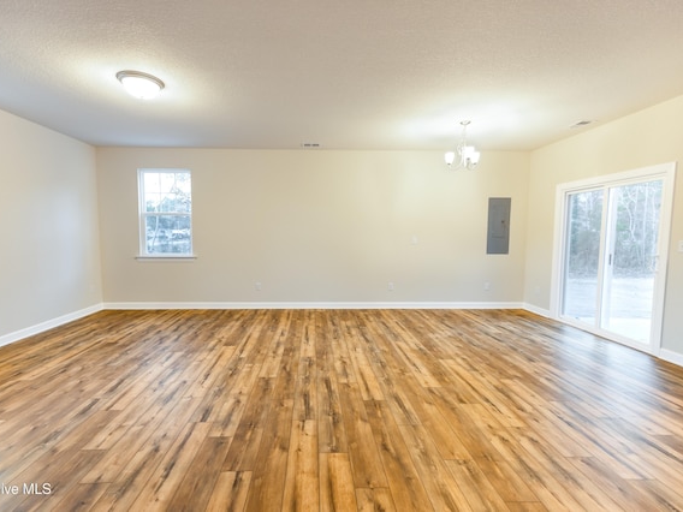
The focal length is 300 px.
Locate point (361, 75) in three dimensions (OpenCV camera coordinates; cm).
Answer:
(16, -157, 262)

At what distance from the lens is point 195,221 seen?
495 cm

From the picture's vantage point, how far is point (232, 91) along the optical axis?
2890 millimetres

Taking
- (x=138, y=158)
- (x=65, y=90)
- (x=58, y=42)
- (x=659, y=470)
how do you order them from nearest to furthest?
1. (x=659, y=470)
2. (x=58, y=42)
3. (x=65, y=90)
4. (x=138, y=158)

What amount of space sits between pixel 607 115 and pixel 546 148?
4.29 ft

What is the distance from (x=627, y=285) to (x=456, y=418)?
3.24 metres

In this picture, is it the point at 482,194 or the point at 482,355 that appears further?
the point at 482,194

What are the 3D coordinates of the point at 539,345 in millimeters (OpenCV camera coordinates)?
(2295, 1044, 3611)

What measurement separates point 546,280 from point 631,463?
366cm

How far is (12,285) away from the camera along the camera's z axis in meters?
3.37

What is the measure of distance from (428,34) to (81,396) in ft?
12.2

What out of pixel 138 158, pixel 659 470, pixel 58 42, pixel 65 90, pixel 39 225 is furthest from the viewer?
pixel 138 158

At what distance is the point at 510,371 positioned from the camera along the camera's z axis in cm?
289

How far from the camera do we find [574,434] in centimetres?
199

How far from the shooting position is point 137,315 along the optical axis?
4.60 meters

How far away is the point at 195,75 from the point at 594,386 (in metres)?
4.35

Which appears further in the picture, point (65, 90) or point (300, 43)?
point (65, 90)

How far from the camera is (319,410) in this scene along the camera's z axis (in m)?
2.15

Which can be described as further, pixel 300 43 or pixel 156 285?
pixel 156 285

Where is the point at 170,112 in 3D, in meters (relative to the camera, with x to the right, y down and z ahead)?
(-1.98, -1.65, 3.35)

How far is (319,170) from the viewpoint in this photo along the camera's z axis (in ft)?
16.7

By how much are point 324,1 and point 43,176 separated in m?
4.38

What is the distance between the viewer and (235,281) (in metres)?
5.09
